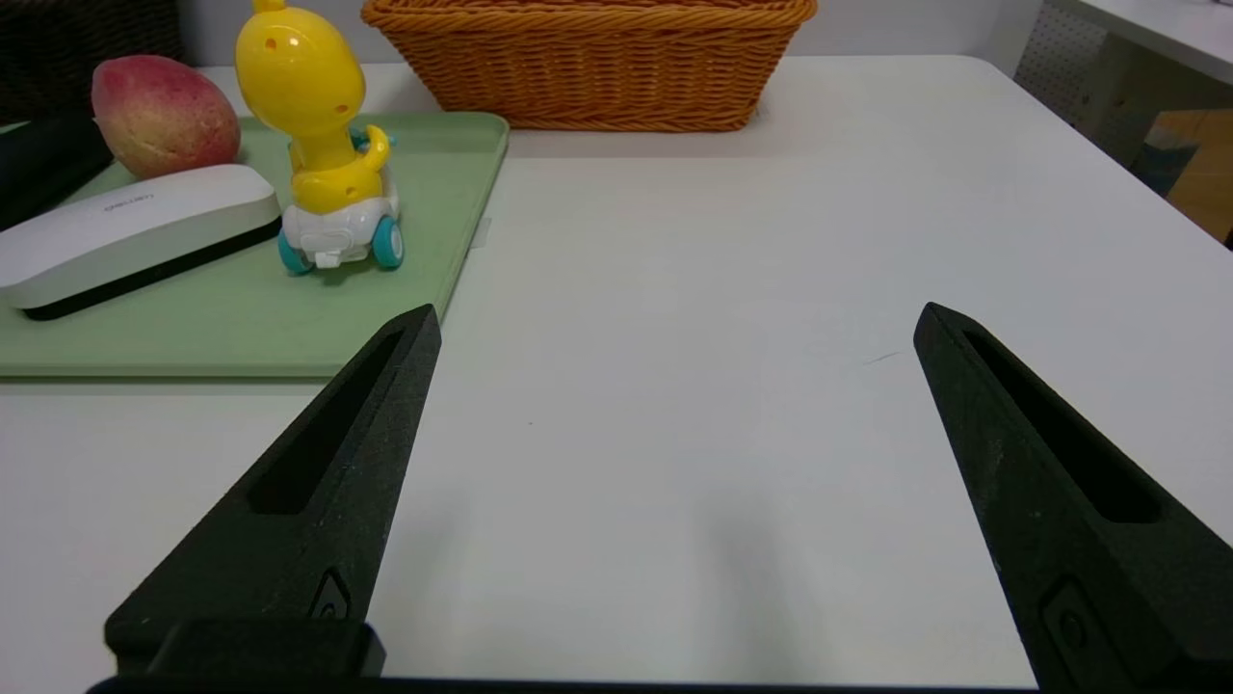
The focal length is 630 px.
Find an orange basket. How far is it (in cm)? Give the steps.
Location: (559, 64)
Edges: (411, 65), (775, 65)
Apparent size = 775 − 411 = 364 px
Actual size ≈ 24.2 cm
Distance = focal length × actual size ÷ apparent size = 630 × 24.2 ÷ 364 = 41.9 cm
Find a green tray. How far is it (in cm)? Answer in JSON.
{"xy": [233, 321], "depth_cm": 29.4}
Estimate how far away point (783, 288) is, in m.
0.307
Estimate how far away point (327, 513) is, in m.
0.074
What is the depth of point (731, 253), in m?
0.330
